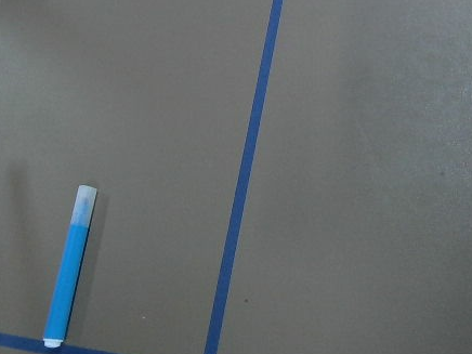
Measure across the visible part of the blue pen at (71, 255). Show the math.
Actual size ≈ 13.3 cm
Edges: (51, 348), (87, 186)
Size in the image = √((87 - 51)² + (348 - 186)²) = 166 px
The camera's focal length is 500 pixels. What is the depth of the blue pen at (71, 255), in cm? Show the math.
Depth = focal length × actual size / size in the image = 500 × 13.3 / 166 = 40.1 cm
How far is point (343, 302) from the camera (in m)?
0.358
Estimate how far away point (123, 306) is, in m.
0.400
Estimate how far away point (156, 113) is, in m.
0.459
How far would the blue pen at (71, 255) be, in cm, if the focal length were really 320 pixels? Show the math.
Depth = focal length × actual size / size in the image = 320 × 13.3 / 166 = 25.6 cm
